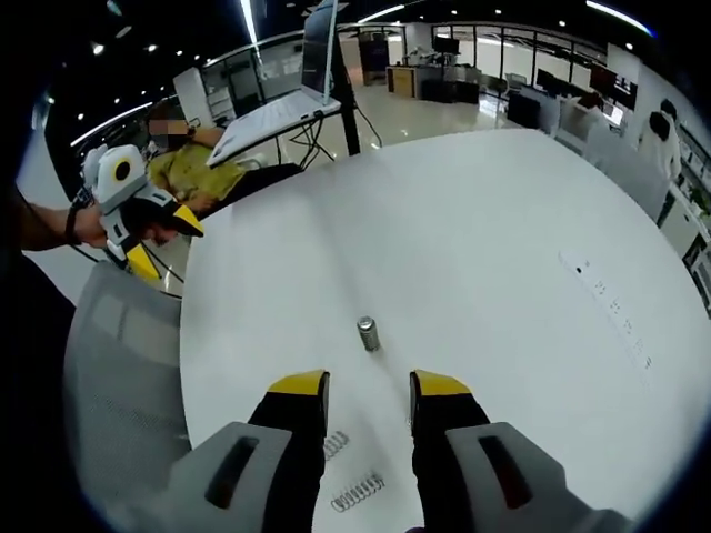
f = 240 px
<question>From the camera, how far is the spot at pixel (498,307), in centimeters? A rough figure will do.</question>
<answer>Roughly 24 cm.</answer>
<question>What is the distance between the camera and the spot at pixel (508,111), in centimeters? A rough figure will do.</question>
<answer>Roughly 290 cm.</answer>
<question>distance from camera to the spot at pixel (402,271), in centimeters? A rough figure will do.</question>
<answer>Roughly 29 cm.</answer>
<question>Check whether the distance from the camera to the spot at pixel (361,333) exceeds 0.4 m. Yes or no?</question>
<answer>No.</answer>
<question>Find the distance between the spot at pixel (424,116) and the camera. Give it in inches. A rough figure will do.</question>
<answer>Roughly 112 in.</answer>
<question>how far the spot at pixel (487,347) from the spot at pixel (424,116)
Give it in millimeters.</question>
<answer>Roughly 3607 mm.</answer>
